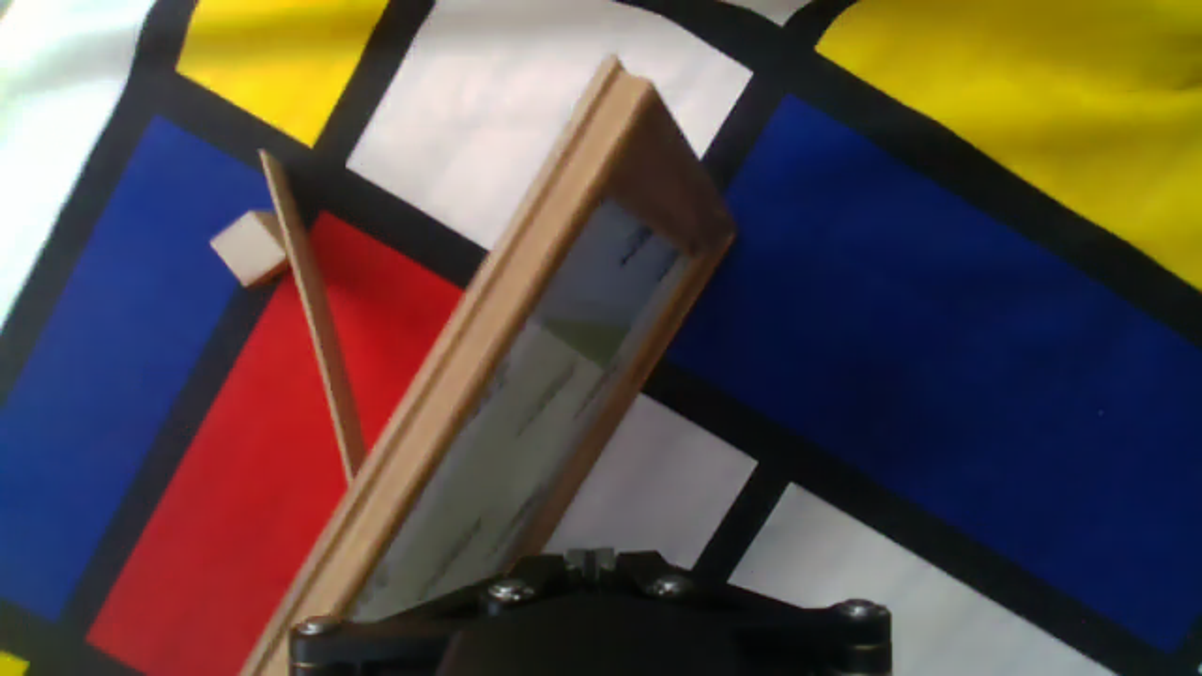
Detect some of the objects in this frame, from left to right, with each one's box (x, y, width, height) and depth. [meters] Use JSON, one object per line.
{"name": "small wooden block", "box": [210, 210, 77, 77], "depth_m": 0.445}
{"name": "wooden picture frame", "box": [242, 58, 492, 618], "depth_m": 0.225}
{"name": "thin wooden stick", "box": [259, 150, 107, 333], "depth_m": 0.396}

